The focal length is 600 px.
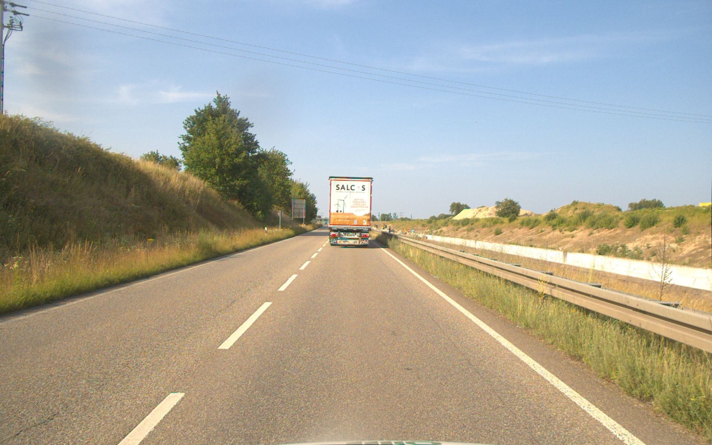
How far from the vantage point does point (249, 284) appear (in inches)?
594

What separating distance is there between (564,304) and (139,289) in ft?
31.7

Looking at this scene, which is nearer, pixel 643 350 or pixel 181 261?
pixel 643 350

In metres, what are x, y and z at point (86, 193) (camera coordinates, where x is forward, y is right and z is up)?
(27.37, -12.58, 1.12)

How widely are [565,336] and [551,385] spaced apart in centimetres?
153

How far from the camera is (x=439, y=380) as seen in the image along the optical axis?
5.96m

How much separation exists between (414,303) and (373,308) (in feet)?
4.33

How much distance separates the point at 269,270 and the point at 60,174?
1373cm

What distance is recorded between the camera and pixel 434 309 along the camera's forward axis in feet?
35.9

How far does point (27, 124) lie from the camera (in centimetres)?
2913

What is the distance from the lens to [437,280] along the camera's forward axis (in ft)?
54.6

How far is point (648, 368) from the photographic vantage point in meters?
5.68

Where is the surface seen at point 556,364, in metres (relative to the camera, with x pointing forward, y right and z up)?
(6.67, 2.17, -1.54)

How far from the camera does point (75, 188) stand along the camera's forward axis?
27.0 metres

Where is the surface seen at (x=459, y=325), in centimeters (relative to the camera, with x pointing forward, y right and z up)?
(934, 152, -158)

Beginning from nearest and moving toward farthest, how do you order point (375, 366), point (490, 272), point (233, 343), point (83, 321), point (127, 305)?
point (375, 366), point (233, 343), point (83, 321), point (127, 305), point (490, 272)

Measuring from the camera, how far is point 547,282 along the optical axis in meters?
9.12

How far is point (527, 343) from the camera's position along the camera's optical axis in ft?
26.0

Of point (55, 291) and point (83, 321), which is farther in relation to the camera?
point (55, 291)

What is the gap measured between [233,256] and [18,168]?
919 cm

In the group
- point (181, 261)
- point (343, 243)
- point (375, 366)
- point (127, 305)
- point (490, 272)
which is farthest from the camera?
point (343, 243)

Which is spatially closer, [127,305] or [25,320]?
[25,320]

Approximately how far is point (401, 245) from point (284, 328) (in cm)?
2367
